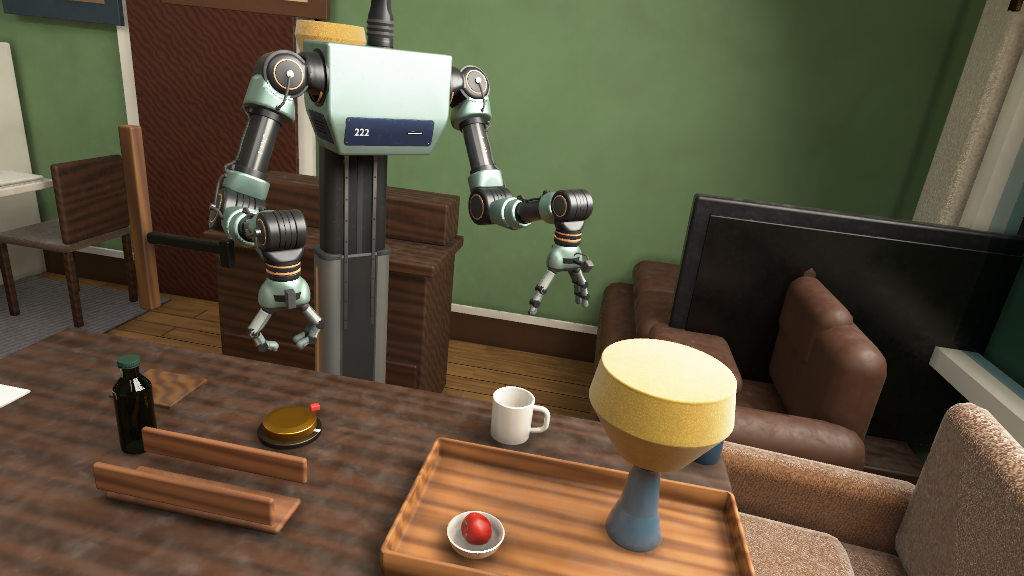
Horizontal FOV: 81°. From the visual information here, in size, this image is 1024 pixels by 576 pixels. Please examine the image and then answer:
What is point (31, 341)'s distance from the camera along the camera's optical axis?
2.945 metres

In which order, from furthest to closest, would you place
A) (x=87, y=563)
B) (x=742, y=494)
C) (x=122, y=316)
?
(x=122, y=316) → (x=742, y=494) → (x=87, y=563)

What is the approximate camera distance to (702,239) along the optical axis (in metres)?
2.165

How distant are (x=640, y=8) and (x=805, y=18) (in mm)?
731

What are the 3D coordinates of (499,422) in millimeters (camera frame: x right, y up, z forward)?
(-25, -271, 1210)

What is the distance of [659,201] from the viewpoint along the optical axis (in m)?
3.064

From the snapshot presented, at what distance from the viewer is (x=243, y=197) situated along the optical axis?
1.287 m

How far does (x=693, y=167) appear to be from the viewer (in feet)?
9.786

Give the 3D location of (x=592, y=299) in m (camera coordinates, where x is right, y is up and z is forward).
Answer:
(0.441, -0.063, 3.297)

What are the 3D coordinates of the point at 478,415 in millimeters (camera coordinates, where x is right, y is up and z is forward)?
(-73, -279, 1316)

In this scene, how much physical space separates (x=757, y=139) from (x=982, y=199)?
41.56 inches

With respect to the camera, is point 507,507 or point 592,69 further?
point 592,69

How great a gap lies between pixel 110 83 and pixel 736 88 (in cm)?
334.5

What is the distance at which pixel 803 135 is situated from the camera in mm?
2852

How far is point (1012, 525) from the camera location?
3.425 feet

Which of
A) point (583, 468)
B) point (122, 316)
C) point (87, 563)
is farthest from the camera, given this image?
point (122, 316)

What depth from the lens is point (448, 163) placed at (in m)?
3.183

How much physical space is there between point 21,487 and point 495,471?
78.3 centimetres

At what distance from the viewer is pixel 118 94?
132.64 inches

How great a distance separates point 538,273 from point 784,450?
5.966 ft

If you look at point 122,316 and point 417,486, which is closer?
point 417,486

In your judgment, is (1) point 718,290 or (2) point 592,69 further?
(2) point 592,69

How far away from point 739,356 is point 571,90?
1.519m
